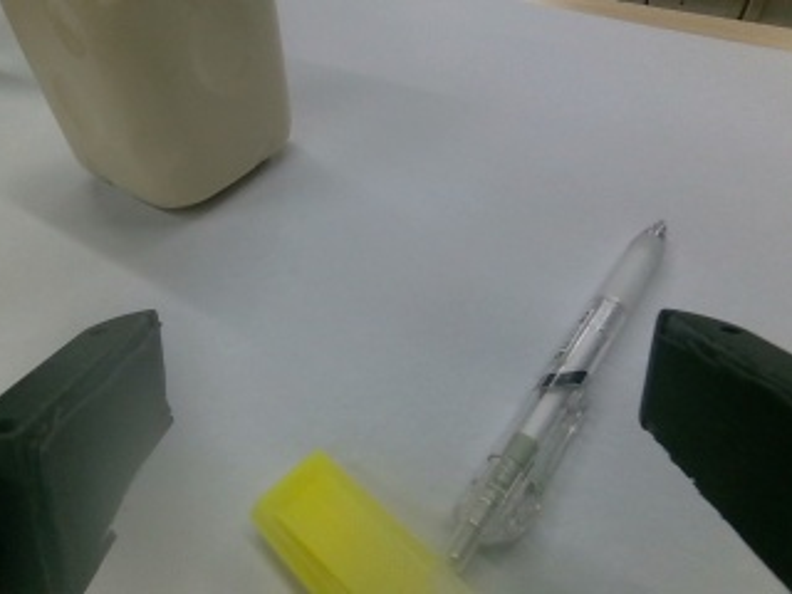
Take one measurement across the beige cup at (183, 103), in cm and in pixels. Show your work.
True size ≈ 9.2 cm
Opposite edges: (50, 103), (285, 103)
Size in the image = 285 − 50 = 235 px
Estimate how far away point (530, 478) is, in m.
0.131
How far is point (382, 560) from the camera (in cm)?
11.4
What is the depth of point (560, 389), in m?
0.147
